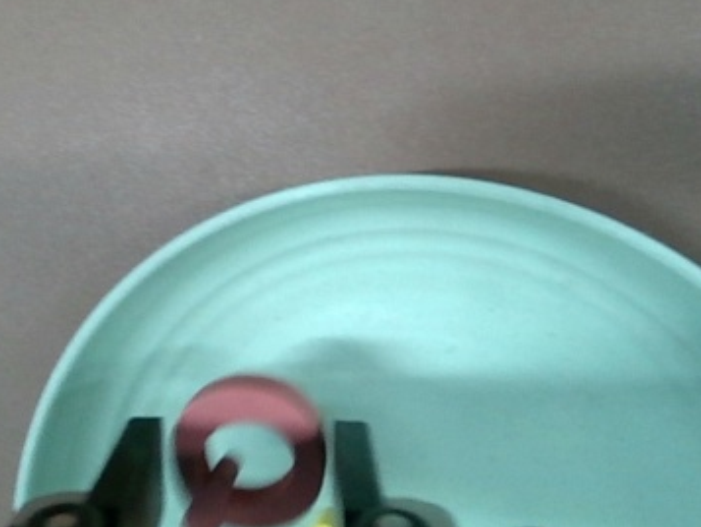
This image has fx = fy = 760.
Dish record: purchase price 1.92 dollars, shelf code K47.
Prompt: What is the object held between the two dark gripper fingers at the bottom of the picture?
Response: It is a reddish-pink piece shaped like the letter Q.

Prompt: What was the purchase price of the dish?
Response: The purchase price of the dish was 1.92 dollars.

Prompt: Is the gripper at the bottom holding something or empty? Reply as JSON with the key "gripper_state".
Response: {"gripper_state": "holding something"}

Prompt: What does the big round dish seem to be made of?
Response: It looks like it is made of smooth plastic or glazed ceramic.

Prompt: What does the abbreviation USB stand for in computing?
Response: Universal Serial Bus

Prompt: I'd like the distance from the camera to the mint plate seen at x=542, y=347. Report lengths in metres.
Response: 0.181 metres

